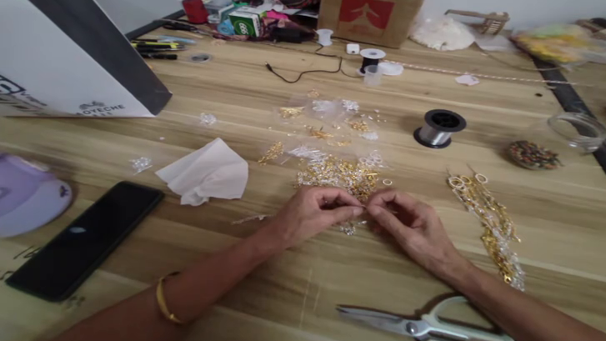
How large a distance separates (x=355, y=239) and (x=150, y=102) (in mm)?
478

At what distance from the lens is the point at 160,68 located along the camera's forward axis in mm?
612

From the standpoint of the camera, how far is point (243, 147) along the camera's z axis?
0.46 metres

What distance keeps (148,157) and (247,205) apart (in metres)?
0.21

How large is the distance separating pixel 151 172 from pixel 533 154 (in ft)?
2.00

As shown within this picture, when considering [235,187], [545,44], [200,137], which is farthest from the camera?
[545,44]

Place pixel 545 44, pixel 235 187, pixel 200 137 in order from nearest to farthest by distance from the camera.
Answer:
pixel 235 187 < pixel 200 137 < pixel 545 44

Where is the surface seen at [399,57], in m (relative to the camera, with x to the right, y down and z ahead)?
(0.261, -0.395, 0.611)

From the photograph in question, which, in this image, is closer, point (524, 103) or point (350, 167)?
point (350, 167)

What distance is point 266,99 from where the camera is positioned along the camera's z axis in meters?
0.53

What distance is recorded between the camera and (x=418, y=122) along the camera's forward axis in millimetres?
480

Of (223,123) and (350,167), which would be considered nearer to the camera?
(350,167)

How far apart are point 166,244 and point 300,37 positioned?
696mm

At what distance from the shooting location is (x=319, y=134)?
1.520ft

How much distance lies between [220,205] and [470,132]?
473mm

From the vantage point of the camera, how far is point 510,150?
0.41 meters

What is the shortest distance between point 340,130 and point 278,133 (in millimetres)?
114

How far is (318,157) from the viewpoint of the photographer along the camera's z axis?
0.44m

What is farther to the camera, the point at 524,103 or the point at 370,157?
the point at 524,103

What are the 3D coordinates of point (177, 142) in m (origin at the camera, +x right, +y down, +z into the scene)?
(-0.221, -0.068, 0.471)

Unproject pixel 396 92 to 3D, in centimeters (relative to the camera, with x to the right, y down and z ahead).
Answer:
(21.2, -22.8, 53.7)

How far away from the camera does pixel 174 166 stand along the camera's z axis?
43.9cm

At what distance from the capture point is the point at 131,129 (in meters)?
0.50
